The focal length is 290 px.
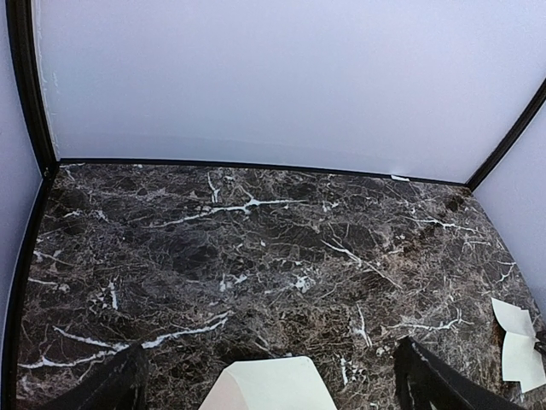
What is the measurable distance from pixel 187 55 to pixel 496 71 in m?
0.696

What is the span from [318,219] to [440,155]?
1.507ft

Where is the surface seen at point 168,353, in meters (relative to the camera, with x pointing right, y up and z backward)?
(-0.116, -0.175, -0.306)

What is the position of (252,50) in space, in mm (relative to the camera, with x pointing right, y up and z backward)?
(-21, 239, -407)

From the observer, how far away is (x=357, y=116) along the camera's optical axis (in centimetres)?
54.9

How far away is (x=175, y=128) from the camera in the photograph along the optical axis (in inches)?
19.07

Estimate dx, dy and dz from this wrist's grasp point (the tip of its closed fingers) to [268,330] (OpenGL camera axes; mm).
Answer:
(1, -109, -267)

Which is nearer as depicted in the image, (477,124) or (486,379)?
(486,379)

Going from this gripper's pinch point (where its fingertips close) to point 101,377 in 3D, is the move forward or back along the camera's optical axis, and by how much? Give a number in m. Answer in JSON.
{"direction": "back", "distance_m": 0.027}

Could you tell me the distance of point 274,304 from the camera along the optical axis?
0.388m

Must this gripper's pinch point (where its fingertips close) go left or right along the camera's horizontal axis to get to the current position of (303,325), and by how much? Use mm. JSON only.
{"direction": "right", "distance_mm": 49}

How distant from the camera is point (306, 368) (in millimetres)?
317

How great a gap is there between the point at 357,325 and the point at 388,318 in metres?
0.064

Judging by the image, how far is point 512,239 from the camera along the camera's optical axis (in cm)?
69.6

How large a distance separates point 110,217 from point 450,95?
0.721 metres

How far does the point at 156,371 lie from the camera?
0.286 metres

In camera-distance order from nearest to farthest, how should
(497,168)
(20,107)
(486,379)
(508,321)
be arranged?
1. (20,107)
2. (486,379)
3. (508,321)
4. (497,168)

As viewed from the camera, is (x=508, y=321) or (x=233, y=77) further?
(x=508, y=321)

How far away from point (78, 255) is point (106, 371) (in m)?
0.352

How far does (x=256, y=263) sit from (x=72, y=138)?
1.295ft

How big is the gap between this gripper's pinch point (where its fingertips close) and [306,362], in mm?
270

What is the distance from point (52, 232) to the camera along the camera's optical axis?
355 mm

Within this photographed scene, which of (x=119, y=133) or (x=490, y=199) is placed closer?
(x=119, y=133)

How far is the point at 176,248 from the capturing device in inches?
15.87

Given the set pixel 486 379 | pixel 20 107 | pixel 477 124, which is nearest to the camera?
pixel 20 107

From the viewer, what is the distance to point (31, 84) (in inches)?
12.81

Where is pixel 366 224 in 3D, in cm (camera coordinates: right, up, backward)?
(19.5, -3.5, -54.5)
